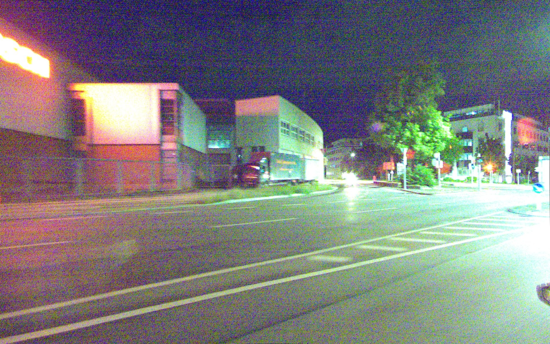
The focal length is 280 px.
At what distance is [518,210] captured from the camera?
36.8ft

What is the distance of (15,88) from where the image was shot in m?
20.5

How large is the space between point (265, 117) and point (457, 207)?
28633 millimetres

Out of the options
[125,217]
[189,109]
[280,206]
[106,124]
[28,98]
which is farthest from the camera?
[189,109]

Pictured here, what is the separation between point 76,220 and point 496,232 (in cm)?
1151

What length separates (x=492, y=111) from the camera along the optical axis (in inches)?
2928

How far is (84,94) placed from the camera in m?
25.9

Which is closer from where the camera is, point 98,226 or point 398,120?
point 98,226

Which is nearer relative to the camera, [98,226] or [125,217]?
[98,226]

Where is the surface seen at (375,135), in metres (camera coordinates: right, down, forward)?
(12.30, -4.67, 35.28)

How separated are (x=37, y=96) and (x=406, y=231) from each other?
28137 millimetres

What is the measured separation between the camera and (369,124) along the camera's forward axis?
3743 cm

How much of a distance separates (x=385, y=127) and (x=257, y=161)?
16875 mm

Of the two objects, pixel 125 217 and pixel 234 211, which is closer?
pixel 125 217

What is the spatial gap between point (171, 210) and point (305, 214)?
5.02 metres

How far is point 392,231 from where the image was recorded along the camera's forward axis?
734cm

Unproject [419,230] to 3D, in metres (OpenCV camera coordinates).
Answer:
(3.77, 1.44, 7.45)

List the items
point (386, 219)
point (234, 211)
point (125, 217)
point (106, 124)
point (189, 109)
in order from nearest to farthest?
point (125, 217) → point (386, 219) → point (234, 211) → point (106, 124) → point (189, 109)

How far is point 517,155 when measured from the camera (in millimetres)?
69766

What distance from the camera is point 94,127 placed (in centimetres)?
2594

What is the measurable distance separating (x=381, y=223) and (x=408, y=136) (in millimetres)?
26969

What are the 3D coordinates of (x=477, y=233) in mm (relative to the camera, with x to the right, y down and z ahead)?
(5105, 1456, 7178)

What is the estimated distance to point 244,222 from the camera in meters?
8.37
